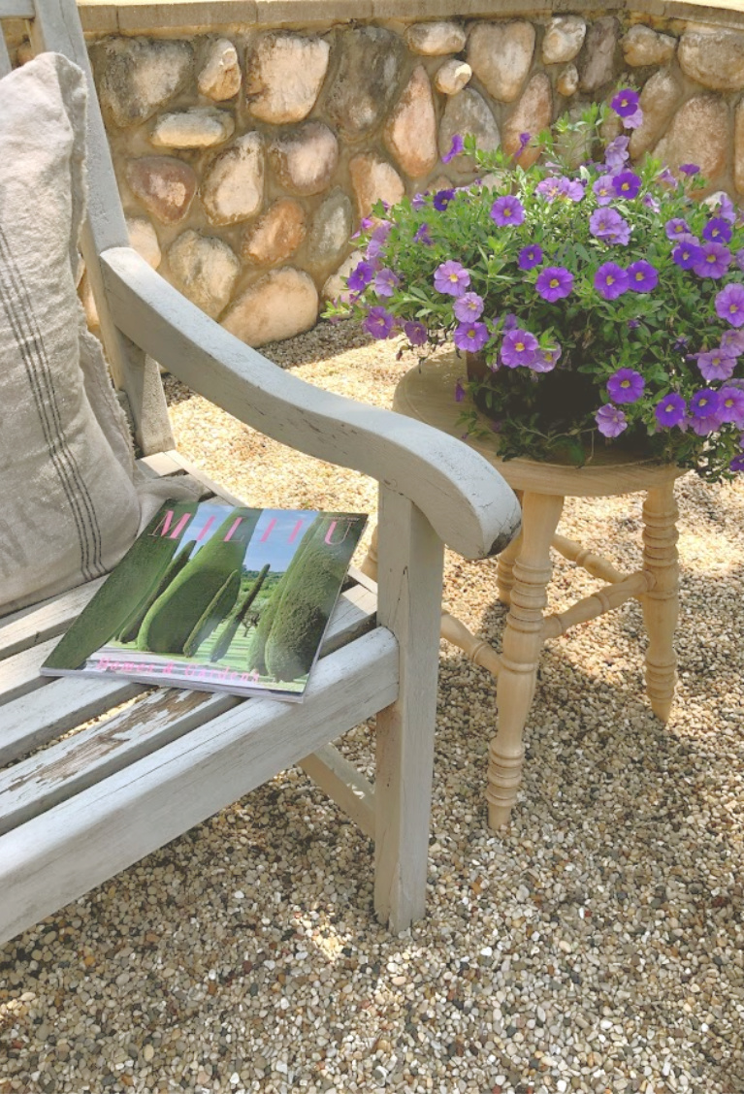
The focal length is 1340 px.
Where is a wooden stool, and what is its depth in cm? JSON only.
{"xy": [536, 570], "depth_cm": 149.0}
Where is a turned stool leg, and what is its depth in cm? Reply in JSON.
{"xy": [522, 651], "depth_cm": 155.1}
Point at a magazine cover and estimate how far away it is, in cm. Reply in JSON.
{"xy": [216, 599], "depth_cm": 128.5}
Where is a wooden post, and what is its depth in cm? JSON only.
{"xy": [407, 711], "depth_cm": 131.7}
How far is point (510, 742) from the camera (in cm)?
160.9
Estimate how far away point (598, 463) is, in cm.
142.2
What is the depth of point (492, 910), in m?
1.562
